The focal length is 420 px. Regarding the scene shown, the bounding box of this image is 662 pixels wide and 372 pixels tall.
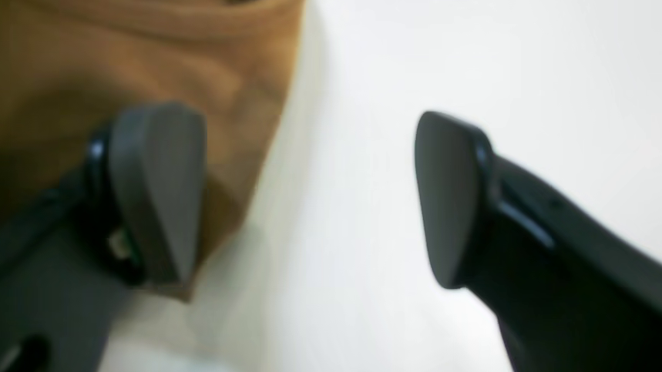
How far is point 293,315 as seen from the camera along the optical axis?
177 millimetres

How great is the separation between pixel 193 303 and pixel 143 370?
0.032m

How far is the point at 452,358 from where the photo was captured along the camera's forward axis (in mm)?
188

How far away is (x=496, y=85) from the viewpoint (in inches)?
7.85

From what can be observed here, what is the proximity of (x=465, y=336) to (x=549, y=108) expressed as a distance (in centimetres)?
11.3

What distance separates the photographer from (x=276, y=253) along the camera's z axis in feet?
0.579

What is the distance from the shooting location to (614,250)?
0.063m

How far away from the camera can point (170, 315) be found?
0.551ft

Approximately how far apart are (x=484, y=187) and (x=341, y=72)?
0.123 meters

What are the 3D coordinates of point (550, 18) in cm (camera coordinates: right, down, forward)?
(10.5, -8.1, 20.6)

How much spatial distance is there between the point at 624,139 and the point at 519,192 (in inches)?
6.96

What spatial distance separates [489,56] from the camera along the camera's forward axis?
19.9cm

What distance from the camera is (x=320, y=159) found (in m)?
0.181

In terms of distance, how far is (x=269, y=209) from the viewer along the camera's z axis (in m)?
0.176

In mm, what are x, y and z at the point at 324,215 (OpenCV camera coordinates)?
(-3, 12, 181)

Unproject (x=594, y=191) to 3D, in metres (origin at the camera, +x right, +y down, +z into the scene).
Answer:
(0.124, 0.002, 0.206)

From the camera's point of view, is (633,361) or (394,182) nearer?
(633,361)

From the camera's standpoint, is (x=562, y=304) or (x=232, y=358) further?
(x=232, y=358)

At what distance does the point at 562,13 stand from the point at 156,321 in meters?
0.232

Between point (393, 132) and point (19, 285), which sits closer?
point (19, 285)

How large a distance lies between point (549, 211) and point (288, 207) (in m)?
0.120
